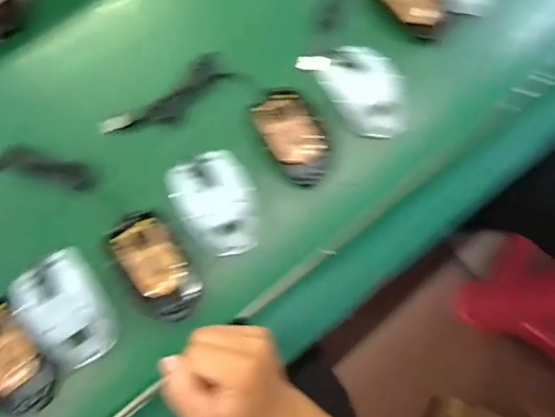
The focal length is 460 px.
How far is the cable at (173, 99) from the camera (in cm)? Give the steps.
Endpoints: (104, 134), (218, 58)
Real size ≈ 13.8 cm
Size in the image = √((218 - 104)² + (134 - 58)²) = 137 px
Distance = focal length · real size / size in the image = 460 · 13.8 / 137 = 46.3 cm
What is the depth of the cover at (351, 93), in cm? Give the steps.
Endpoints: (297, 59), (404, 130)
Real size ≈ 13.4 cm
Size in the image = √((404 - 297)² + (130 - 59)²) = 128 px
Distance = focal length · real size / size in the image = 460 · 13.4 / 128 = 48.2 cm
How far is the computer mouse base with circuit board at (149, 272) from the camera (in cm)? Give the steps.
Endpoints: (125, 216), (185, 317)
Real size ≈ 10.8 cm
Size in the image = √((185 - 125)² + (317 - 216)²) = 117 px
Distance = focal length · real size / size in the image = 460 · 10.8 / 117 = 42.5 cm
